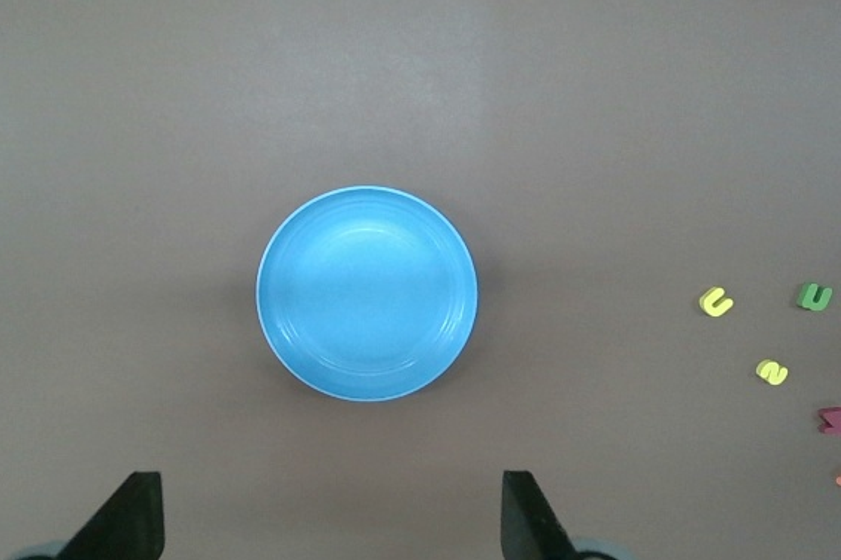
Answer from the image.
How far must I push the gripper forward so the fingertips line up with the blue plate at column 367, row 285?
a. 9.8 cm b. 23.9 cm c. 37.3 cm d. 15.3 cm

c

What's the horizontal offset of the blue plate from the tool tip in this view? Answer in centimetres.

right 0.7 cm

